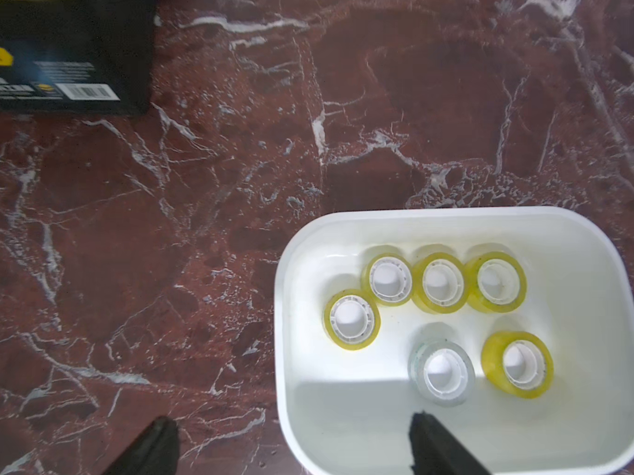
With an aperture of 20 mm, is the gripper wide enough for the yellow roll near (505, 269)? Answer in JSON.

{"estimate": false}

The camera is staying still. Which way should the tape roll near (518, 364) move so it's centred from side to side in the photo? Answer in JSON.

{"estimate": "left"}

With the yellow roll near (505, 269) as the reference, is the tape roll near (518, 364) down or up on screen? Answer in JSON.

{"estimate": "down"}

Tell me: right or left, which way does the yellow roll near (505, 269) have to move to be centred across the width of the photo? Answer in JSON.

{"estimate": "left"}

